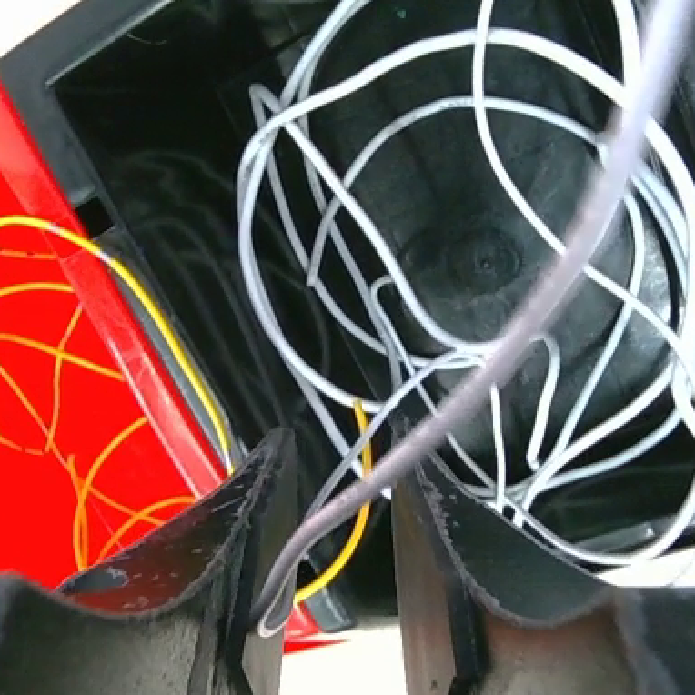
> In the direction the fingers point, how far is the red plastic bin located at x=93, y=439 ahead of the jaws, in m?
about 0.058 meters
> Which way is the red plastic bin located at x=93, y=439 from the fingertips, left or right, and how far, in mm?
left by 92 millimeters
